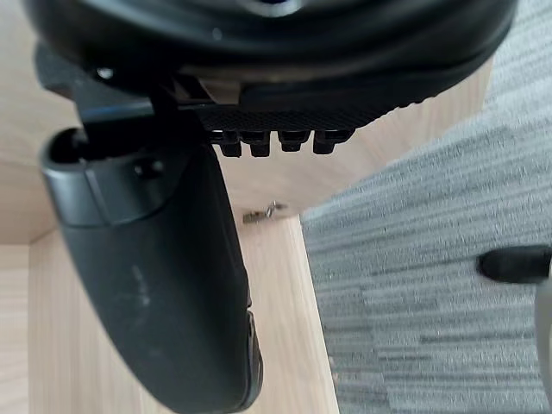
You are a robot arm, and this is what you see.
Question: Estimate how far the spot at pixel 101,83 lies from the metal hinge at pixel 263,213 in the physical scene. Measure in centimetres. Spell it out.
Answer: fifty-two centimetres

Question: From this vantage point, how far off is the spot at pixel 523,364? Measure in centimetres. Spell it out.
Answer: forty-four centimetres

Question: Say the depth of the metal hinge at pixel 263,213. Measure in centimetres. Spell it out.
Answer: fifty-seven centimetres

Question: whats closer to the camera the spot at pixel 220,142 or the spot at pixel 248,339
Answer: the spot at pixel 248,339

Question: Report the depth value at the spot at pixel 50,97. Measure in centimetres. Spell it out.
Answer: eighteen centimetres

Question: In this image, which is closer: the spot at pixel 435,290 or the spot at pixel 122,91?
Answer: the spot at pixel 122,91

